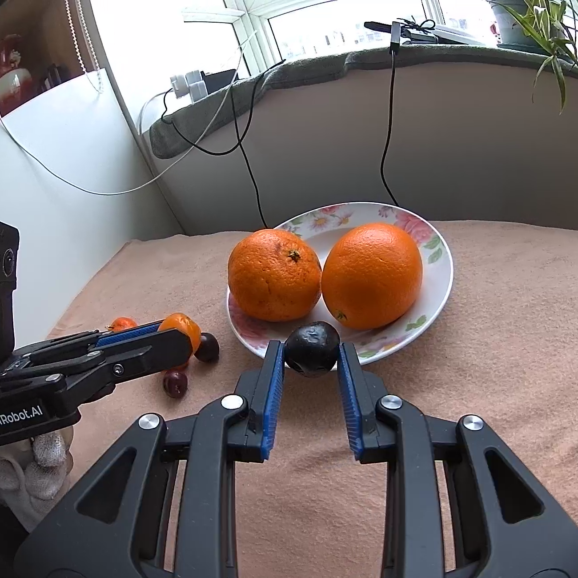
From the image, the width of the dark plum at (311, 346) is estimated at 23 millimetres.
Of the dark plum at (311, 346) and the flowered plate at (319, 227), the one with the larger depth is the flowered plate.
